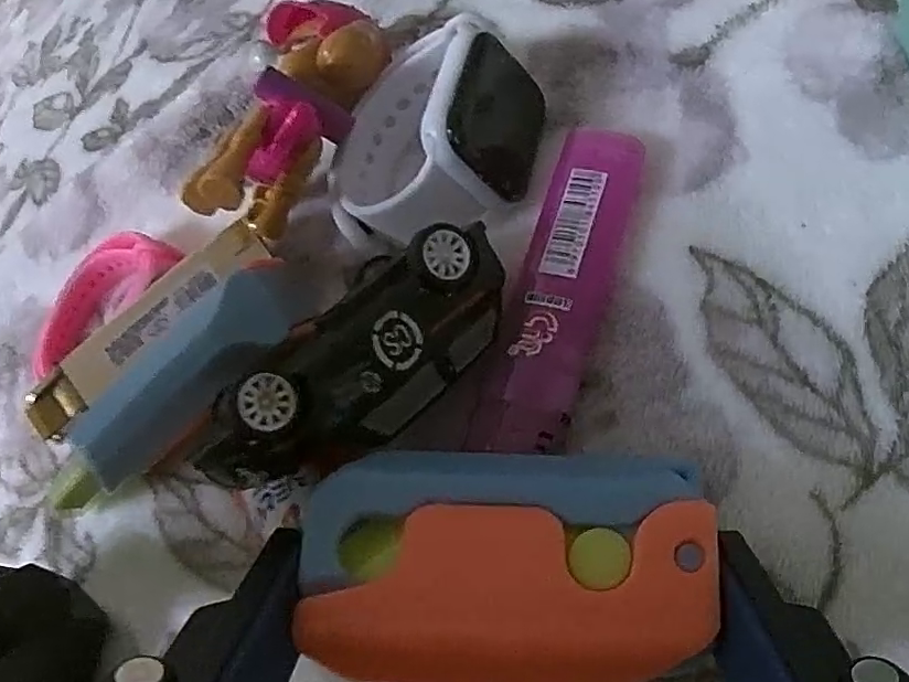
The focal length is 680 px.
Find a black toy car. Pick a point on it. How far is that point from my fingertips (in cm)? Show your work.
Where the fingertips would meet: pixel (504, 545), depth ≈ 12.9 cm
Black toy car: pixel (361, 370), depth ≈ 11.9 cm
Ahead = object depth − fingertip depth = 11.9 − 12.9 = -1.0 cm
Right of the fingertips ≈ -2.6 cm
Down from the fingertips ≈ -3.4 cm
Straight-line distance = √(ahead² + right² + down²) = √((-1.0)² + (-2.6)² + (-3.4)²) = 4.4 cm
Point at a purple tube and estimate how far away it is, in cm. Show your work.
Location: (563, 290)
Opposite edges: (517, 282), (605, 312)
Apparent span = √((605 − 517)² + (312 − 282)²) = 93 px
Physical span ≈ 1.9 cm
Depth = focal length × physical span ÷ apparent span = 680 × 1.9 ÷ 93 = 13.9 cm
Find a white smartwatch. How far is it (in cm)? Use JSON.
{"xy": [440, 146], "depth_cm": 13.9}
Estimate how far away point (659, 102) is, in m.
0.159
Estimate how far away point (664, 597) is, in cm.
9.9
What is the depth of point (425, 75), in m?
0.162
